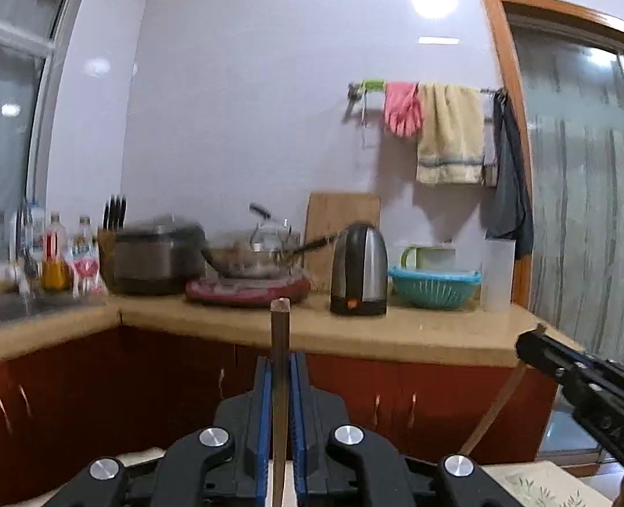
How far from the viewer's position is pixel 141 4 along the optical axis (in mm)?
1451

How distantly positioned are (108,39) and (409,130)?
4.788 feet

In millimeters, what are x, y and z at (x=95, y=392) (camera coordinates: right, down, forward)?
(-546, 349, 727)

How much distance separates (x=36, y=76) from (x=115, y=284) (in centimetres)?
110.2

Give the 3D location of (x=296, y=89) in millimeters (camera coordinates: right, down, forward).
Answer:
(-48, -641, 1287)

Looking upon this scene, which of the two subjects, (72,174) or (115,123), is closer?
(72,174)

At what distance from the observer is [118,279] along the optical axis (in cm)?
98.4

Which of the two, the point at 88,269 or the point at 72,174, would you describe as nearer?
the point at 88,269

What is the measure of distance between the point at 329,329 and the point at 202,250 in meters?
0.474

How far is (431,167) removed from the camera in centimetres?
111.2

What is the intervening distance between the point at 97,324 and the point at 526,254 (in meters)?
1.282

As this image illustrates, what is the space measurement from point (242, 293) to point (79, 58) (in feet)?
4.340

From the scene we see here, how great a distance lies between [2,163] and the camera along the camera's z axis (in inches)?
39.01

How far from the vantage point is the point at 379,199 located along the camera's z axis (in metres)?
1.223

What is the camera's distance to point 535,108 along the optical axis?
1268 millimetres

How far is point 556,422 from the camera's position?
1255 mm

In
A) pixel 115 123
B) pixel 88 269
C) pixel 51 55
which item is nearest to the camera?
pixel 88 269

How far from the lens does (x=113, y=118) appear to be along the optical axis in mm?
1416

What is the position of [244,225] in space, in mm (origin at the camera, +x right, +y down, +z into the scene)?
(-259, -111, 1351)

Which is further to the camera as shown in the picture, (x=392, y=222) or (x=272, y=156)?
(x=272, y=156)

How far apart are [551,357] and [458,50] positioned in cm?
135.2

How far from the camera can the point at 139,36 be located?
148.5 centimetres

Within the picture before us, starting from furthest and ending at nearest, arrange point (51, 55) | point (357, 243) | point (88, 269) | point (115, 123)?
1. point (115, 123)
2. point (51, 55)
3. point (88, 269)
4. point (357, 243)
